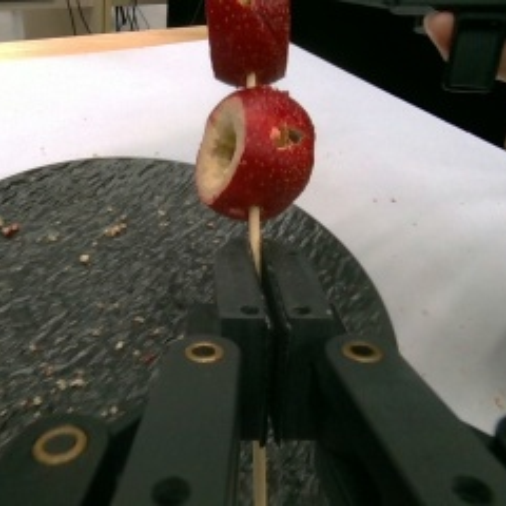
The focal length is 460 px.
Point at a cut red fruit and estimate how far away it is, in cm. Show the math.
Location: (256, 148)
Opposite edges: (255, 87), (255, 205)
Apparent span = 205 - 87 = 118 px
Actual span ~ 2.4 cm
Distance = focal length * actual span / apparent span = 460 * 2.4 / 118 = 9.4 cm
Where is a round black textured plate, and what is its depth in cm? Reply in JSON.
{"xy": [20, 325], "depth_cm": 18.1}
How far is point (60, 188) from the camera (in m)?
0.240
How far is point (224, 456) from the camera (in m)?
0.051
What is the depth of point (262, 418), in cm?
8.0
